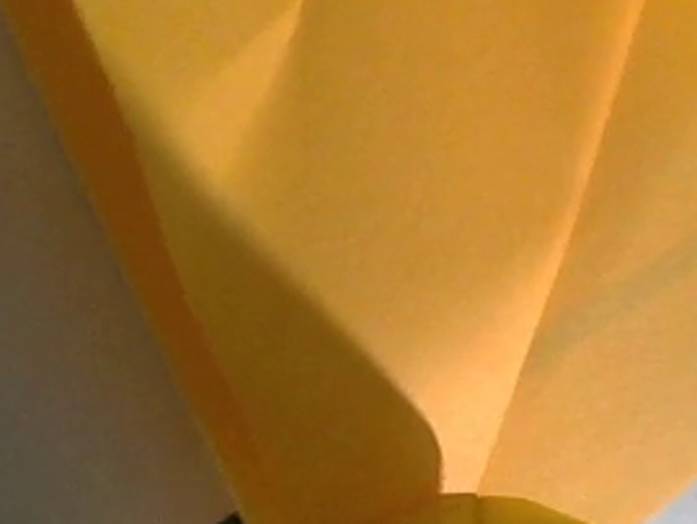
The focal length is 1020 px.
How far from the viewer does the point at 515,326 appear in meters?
0.10

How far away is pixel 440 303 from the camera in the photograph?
0.302ft

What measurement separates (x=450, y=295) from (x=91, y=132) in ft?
0.12

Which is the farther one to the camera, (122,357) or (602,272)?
(602,272)

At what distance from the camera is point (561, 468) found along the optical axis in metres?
0.11

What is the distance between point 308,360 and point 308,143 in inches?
0.73

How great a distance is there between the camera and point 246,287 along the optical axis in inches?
3.24

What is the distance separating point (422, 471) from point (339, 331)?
0.058ft

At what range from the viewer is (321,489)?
0.09 meters

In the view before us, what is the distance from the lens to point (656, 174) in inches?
4.02

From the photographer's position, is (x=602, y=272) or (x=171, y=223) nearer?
(x=171, y=223)

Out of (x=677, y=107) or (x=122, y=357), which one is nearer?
(x=122, y=357)

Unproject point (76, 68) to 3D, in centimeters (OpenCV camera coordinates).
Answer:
(-1.9, -1.3, 7.2)

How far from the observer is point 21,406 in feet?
0.25

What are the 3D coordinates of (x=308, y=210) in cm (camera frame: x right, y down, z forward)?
(-0.3, -0.4, 8.3)

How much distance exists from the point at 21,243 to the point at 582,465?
0.06 meters

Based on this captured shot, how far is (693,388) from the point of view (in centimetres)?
11.3

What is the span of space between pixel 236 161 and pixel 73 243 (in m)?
0.01

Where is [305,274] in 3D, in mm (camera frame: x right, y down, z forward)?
(-3, 1, 84)

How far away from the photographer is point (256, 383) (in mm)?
85

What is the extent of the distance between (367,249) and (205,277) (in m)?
0.01
